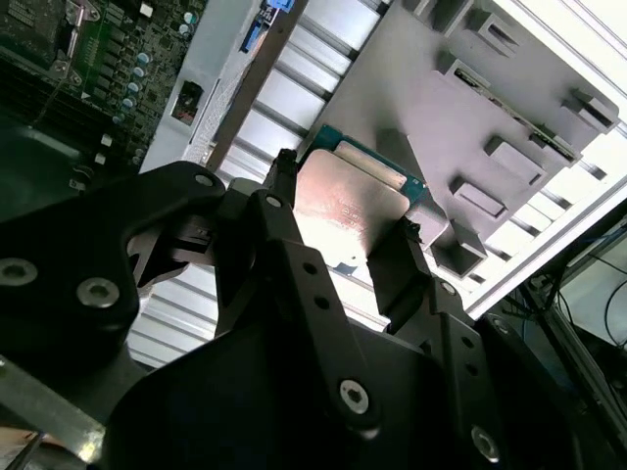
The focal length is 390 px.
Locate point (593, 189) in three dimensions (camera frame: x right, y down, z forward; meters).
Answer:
(0.278, -0.043, 0.379)

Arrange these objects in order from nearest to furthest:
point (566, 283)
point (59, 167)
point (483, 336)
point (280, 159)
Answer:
point (483, 336) < point (280, 159) < point (59, 167) < point (566, 283)

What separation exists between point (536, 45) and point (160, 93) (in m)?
0.306

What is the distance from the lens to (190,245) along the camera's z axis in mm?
104

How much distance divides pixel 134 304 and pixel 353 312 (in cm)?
43.5

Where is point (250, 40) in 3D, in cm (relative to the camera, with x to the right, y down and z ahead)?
(-2.9, -9.0, 18.0)

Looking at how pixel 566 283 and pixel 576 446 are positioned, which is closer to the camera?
pixel 576 446

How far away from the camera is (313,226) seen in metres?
0.147

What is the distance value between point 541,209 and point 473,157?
103 mm

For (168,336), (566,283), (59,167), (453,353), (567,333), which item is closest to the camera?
(453,353)

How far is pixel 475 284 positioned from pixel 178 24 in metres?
0.398

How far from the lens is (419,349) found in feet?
0.298

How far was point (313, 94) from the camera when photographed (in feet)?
1.109

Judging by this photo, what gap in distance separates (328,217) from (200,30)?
95 millimetres

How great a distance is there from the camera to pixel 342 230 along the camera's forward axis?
0.148 m

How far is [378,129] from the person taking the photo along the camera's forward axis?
13.69 inches

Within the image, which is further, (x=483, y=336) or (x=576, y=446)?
(x=483, y=336)

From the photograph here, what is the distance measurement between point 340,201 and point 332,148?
1.9 cm

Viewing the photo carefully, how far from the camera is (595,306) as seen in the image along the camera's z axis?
1398 mm

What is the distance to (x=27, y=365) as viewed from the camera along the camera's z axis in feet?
0.188

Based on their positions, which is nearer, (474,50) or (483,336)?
(483,336)

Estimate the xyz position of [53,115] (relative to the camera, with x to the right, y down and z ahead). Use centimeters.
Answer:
(-22.4, -10.2, 33.2)

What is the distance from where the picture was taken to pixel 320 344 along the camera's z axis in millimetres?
68
